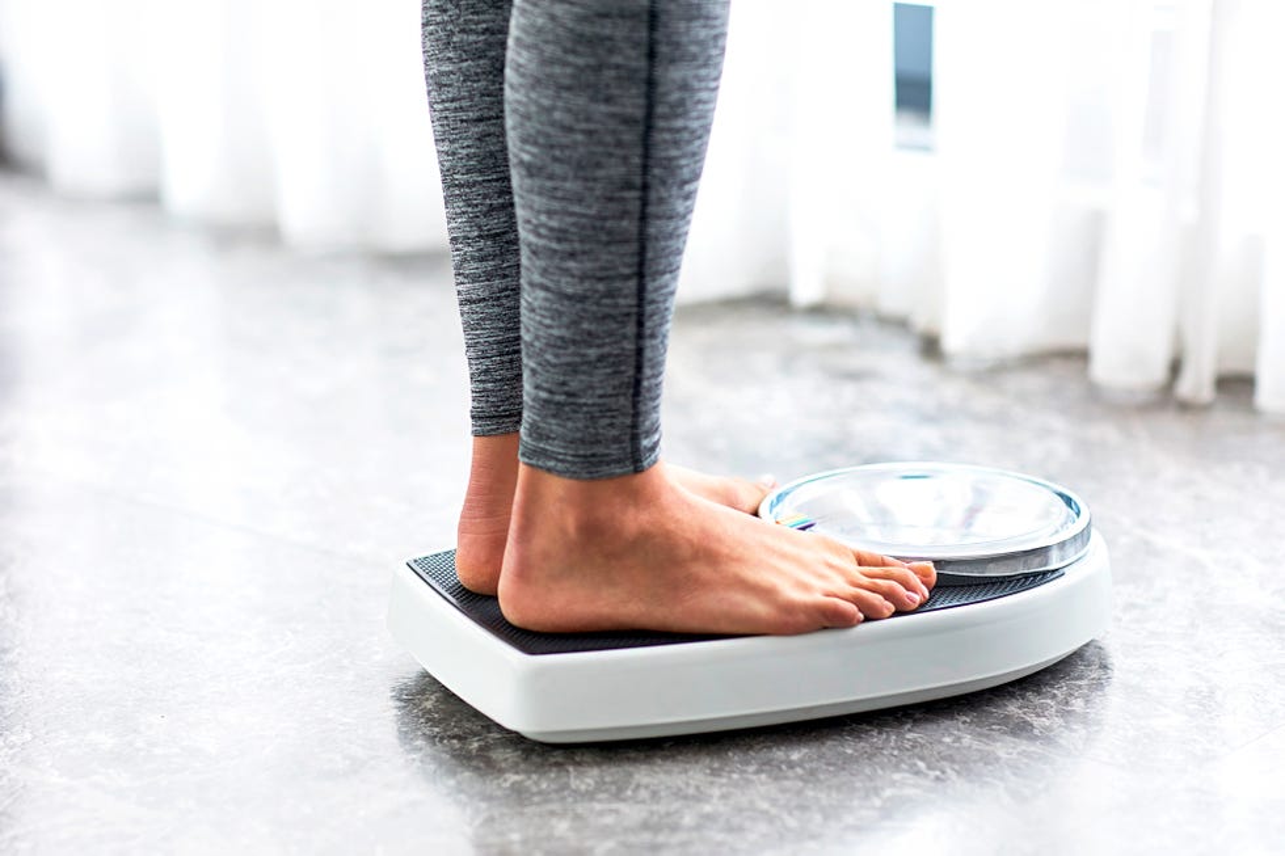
[request] does the bathroom scale exceed 8.3 ft in distance from the camera
Return a boolean.
[reply] false
[request] Measure how far the round glass scale top near (940, 515) and the bathroom scale near (750, 683) are from each other.
[reply] 0.7 ft
[request] How far does the round glass scale top lie from the point of view of this shot?
[reply] 4.8 ft
[request] Need depth of point (952, 574) from the camera.
[reply] 4.5 ft
